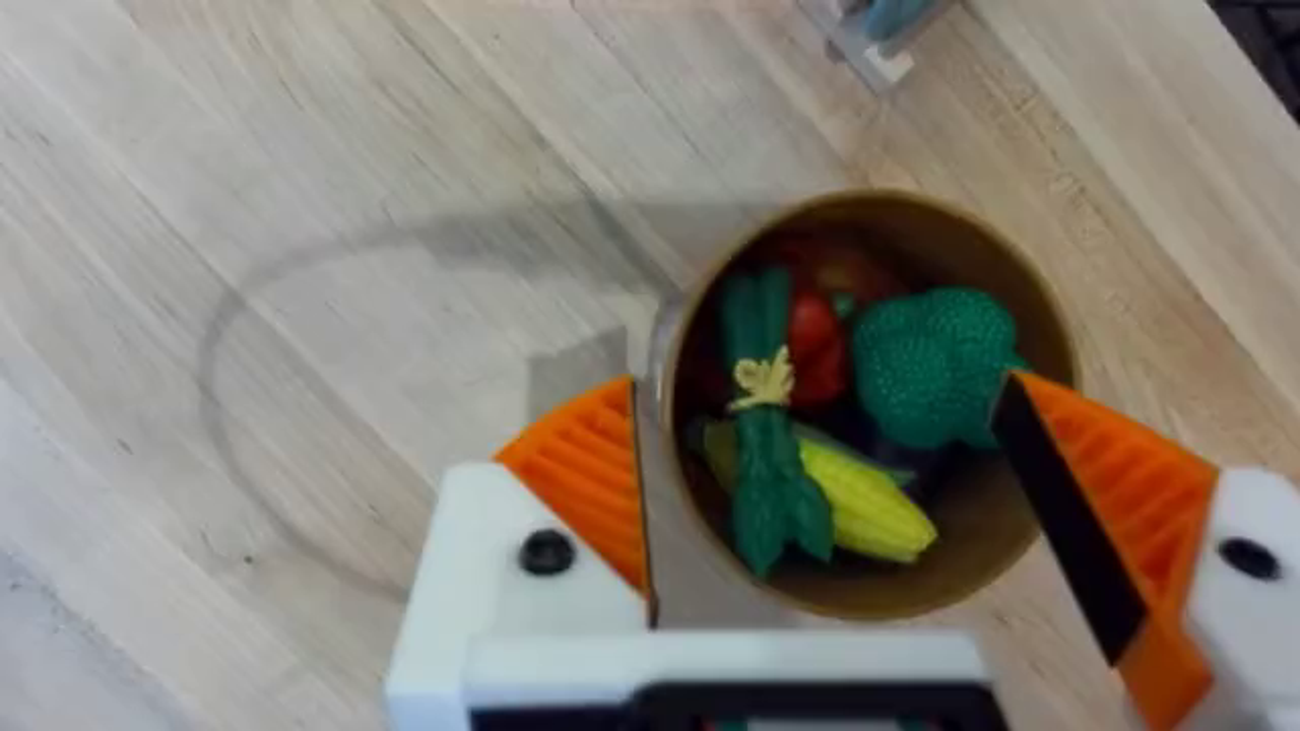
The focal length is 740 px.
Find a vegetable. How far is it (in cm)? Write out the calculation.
Pixel: (937, 356)
Endpoints: (940, 289), (940, 445)
Size in the image = 445 - 289 = 156 px
Physical size ≈ 5.1 cm
Distance = focal length × physical size / size in the image = 740 × 5.1 / 156 = 24.2 cm
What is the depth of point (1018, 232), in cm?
33.9
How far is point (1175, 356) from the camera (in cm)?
35.1
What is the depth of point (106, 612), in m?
0.31
